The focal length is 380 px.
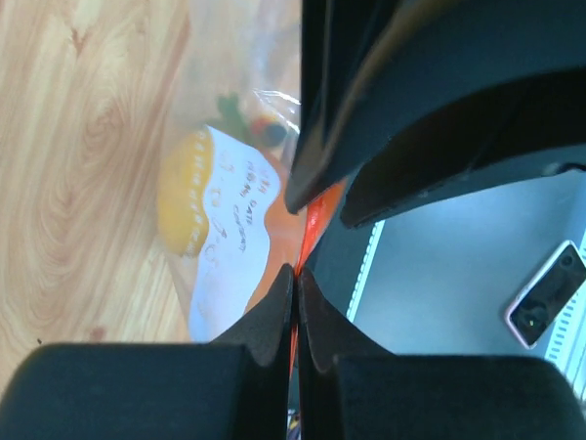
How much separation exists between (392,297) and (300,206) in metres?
0.36

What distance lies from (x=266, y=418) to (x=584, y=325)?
708 millimetres

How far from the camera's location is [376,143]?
8.1 centimetres

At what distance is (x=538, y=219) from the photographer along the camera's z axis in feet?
1.71

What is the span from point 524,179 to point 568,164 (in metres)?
0.01

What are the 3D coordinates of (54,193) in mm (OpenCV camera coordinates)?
(-208, -23, 332)

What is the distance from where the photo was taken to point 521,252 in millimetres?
516

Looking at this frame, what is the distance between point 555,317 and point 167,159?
0.58 metres

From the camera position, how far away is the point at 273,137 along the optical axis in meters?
0.39

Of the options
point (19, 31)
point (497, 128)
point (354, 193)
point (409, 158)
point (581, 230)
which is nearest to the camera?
point (497, 128)

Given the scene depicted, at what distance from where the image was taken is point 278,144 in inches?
15.40

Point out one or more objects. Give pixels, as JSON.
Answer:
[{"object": "white label", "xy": [234, 242]}, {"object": "yellow fruit", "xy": [182, 205]}]

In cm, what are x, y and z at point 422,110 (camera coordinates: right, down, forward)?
(2.2, -1.9, 6.4)

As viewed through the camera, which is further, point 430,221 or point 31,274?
point 430,221

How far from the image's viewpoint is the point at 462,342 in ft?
1.64

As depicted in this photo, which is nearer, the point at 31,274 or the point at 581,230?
the point at 31,274

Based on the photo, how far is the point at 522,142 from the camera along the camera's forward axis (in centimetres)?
7.6

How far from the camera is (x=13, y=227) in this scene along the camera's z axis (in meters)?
0.33
